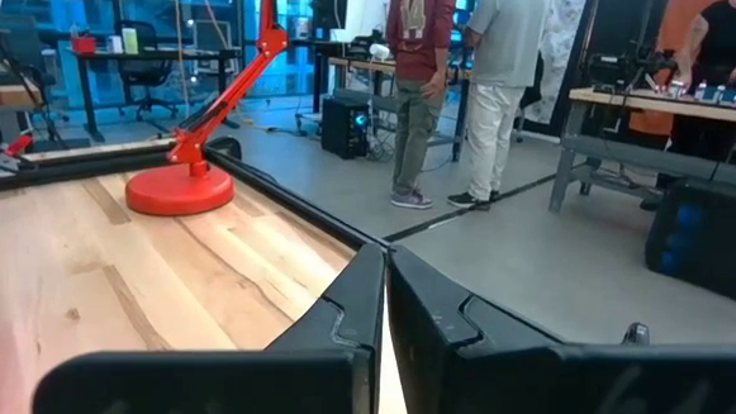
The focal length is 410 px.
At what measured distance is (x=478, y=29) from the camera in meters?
2.073

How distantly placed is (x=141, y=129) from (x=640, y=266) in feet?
12.017

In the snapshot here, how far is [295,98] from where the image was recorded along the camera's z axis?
441.1cm

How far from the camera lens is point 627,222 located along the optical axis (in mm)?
2594

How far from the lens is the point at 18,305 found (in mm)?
351

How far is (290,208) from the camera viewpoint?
587 mm

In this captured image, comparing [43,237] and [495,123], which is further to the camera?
[495,123]

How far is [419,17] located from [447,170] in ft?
4.579

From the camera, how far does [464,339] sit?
6.1 cm

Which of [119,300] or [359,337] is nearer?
[359,337]

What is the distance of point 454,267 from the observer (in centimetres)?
189.6

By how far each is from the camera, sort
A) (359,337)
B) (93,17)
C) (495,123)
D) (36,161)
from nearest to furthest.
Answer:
(359,337)
(36,161)
(495,123)
(93,17)

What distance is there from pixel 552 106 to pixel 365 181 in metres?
2.141

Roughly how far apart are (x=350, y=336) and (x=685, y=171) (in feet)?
8.064

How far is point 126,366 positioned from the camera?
34 mm

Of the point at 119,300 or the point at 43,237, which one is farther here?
the point at 43,237

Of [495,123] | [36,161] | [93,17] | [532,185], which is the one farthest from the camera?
[93,17]

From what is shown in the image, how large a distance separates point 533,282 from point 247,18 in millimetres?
3311

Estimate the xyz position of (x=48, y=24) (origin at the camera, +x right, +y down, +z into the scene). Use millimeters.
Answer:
(-2655, -1517, 3269)

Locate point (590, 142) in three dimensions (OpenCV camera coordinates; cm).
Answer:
(121.8, -35.4, 228.5)

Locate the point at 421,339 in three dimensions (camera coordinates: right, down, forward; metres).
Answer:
(0.009, 0.024, 0.074)

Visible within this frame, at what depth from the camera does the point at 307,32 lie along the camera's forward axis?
391.6cm

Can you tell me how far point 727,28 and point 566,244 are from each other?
4.072 feet
